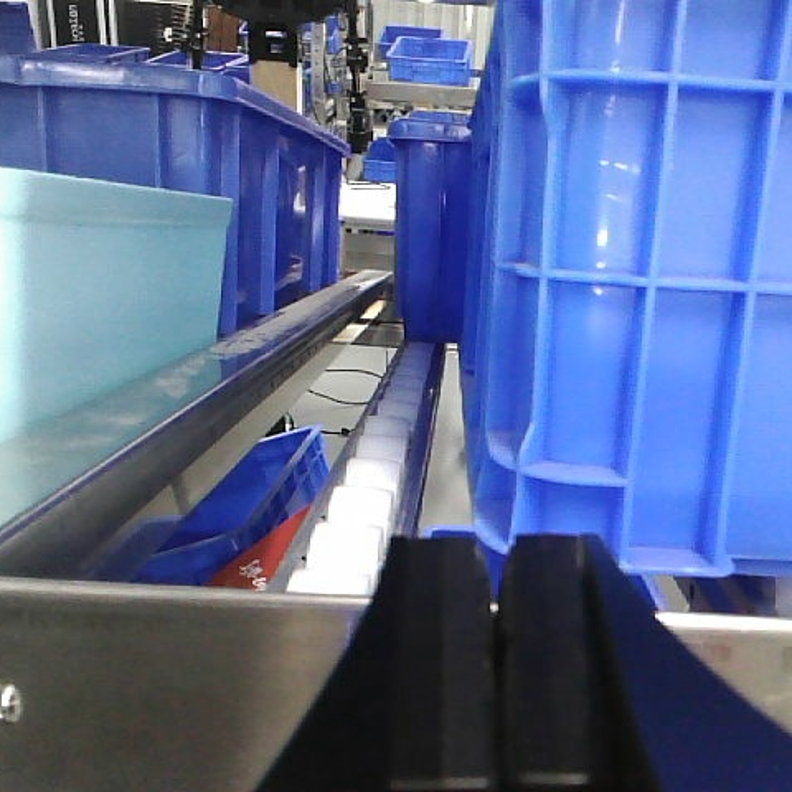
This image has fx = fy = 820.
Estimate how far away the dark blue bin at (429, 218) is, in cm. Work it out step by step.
Actual span ~ 16.5 cm
Edge pixels: (429, 122), (429, 340)
Apparent span = 340 - 122 = 218 px
Depth = focal length * actual span / apparent span = 820 * 16.5 / 218 = 62.1 cm
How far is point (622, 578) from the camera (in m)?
0.10
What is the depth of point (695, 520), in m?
0.25
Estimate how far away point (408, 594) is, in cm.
9.4
